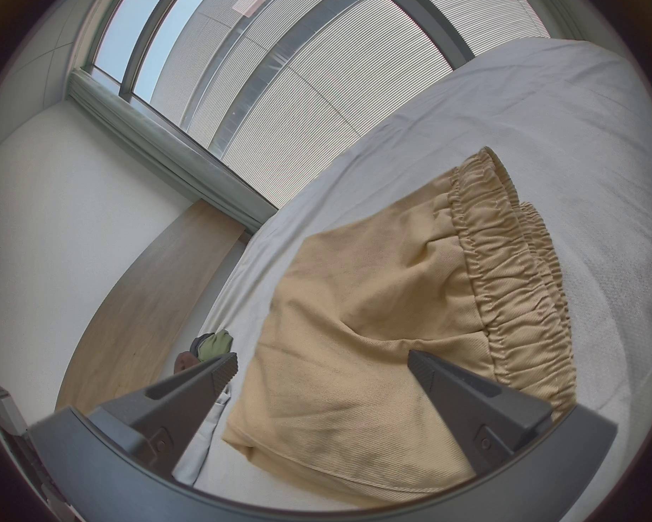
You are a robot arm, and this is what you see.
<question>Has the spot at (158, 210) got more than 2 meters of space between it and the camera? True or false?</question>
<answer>false</answer>
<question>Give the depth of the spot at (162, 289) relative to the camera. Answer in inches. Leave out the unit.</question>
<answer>27.6</answer>
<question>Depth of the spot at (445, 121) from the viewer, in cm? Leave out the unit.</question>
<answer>24.9</answer>
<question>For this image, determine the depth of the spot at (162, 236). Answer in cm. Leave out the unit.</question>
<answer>80.0</answer>
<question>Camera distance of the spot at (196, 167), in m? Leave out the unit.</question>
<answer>0.889</answer>
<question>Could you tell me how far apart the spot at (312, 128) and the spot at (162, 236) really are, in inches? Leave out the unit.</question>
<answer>39.4</answer>
